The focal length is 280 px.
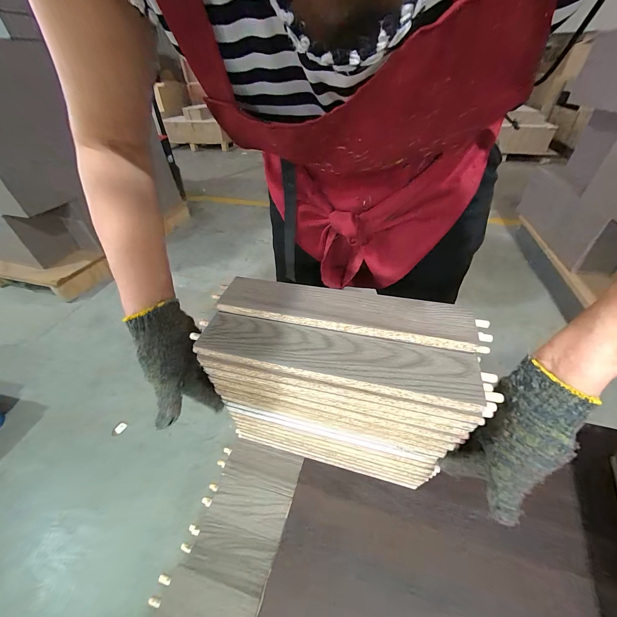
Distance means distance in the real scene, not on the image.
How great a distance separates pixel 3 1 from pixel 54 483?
1.80 metres

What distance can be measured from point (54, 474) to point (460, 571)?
4.141ft

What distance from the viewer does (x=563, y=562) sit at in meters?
0.35

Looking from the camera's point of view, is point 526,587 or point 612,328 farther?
point 526,587

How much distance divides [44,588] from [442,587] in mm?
1015

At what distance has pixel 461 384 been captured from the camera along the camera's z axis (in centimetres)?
25.1

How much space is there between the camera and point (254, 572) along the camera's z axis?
0.36 meters

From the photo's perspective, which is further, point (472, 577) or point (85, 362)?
point (85, 362)

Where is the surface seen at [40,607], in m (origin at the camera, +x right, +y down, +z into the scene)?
(-0.687, 0.766, 0.705)

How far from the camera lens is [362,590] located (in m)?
0.35

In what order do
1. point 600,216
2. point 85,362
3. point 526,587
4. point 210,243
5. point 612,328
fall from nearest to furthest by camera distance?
point 612,328 < point 526,587 < point 600,216 < point 85,362 < point 210,243

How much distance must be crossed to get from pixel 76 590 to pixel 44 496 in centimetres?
30.2

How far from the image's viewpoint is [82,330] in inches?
61.18

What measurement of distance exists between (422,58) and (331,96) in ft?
0.20

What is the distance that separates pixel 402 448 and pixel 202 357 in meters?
0.26

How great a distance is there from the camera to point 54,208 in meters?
1.64

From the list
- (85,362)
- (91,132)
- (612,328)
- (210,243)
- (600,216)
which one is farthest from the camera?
(210,243)

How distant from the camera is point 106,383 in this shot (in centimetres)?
142.3

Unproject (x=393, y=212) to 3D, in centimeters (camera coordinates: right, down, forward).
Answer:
(13.0, -14.7, 42.3)

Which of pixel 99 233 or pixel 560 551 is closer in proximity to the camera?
pixel 99 233

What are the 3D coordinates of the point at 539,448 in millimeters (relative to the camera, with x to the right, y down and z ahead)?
(190, 115, 227)

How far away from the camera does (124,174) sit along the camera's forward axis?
31.6 cm

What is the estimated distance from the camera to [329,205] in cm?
43.6
